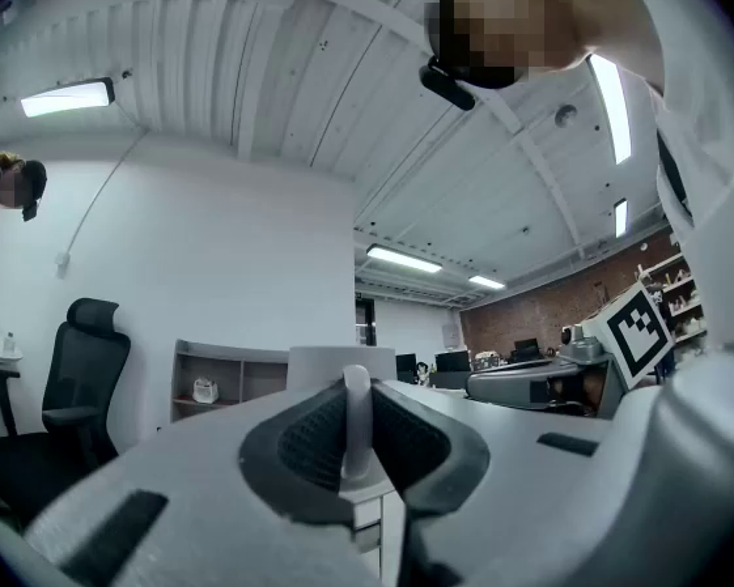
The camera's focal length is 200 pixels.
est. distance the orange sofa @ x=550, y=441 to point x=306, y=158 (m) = not visible
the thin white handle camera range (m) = 0.099
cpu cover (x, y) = not visible
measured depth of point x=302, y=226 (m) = 1.320
